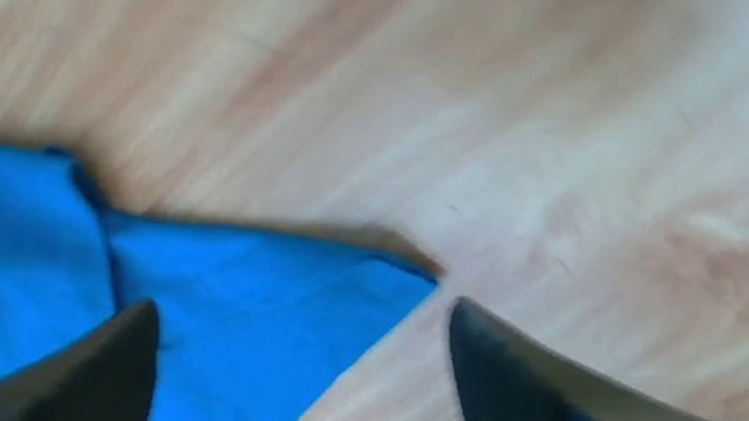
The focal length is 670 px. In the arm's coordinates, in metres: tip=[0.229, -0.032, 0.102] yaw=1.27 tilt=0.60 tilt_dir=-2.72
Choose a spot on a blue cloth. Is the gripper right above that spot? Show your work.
Blue cloth: pixel (2, 257)
Where the gripper would land: (422, 176)
Offset right in the picture ≈ -0.184 m
Offset up in the picture ≈ -0.059 m
Picture right, in the arm's axes = (cos(yaw), sin(yaw)) = (cos(1.27), sin(1.27)) = (0.296, 0.955)
Picture up, in the arm's axes = (-sin(yaw), cos(yaw)) = (-0.955, 0.296)
Move = offset right * picture right + offset up * picture up = -0.184 * (0.296, 0.955) + (-0.059) * (-0.955, 0.296) = (0.002, -0.193) m
New position = tip + move = (0.229, -0.032) + (0.002, -0.193) = (0.231, -0.225) m
Length of the move = sqrt(0.002^2 + (-0.193)^2) = 0.193 m
Lined up (within 0.02 m)? 0.193 >= 0.02, so no
